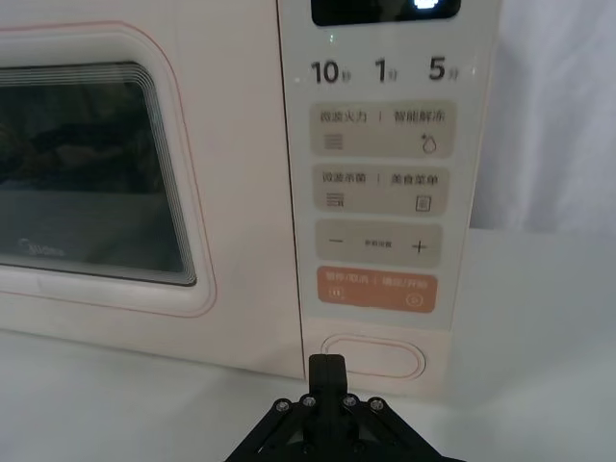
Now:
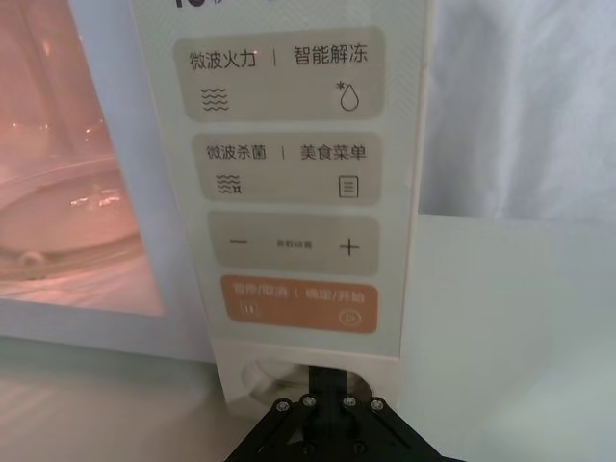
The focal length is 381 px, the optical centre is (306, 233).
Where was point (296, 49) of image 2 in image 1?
[396, 112]
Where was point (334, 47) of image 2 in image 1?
[422, 112]
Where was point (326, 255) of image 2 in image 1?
[401, 252]
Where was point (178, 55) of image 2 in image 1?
[312, 112]
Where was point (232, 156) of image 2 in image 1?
[340, 180]
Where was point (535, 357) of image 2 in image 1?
[553, 347]
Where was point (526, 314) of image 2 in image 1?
[545, 313]
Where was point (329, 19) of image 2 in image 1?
[421, 95]
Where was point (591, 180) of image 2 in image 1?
[605, 199]
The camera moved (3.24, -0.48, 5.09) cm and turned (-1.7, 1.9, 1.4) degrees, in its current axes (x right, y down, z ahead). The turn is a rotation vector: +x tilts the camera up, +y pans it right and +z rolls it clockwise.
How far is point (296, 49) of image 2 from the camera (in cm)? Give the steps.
Match in image 1: (396, 112)
Lens distortion: small
Corrected for the turn = (396, 112) rotated by (1.7, -1.9, -1.4) degrees = (380, 98)
Parallax in x = 380 - 296 = 84 px
Pixels from centre = 380 - 306 = 74 px
Depth = (focal length · move right - pixels from centre · move ahead) / parallax = (381 · 3.24 - 74 · 5.09) / 84 = (1234.44 - 376.66) / 84 = 857.78 / 84 = 10.2 cm
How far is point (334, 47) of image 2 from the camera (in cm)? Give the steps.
Match in image 1: (422, 112)
Lens distortion: small
Corrected for the turn = (422, 112) rotated by (1.7, -1.9, -1.4) degrees = (406, 98)
Parallax in x = 406 - 334 = 72 px
Pixels from centre = 406 - 306 = 100 px
Depth = (focal length · move right - pixels from centre · move ahead) / parallax = (381 · 3.24 - 100 · 5.09) / 72 = (1234.44 - 509) / 72 = 725.44 / 72 = 10.1 cm
